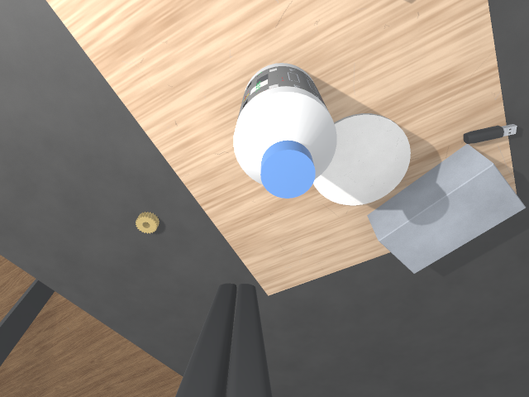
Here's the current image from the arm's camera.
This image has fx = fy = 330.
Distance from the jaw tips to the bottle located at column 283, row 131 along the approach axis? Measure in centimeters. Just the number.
9.4
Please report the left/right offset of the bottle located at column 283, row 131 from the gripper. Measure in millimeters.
right by 20
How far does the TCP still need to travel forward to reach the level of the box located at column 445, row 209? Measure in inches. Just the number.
6.6
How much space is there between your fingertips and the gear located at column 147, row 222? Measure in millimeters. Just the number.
279
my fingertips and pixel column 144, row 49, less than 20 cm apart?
no
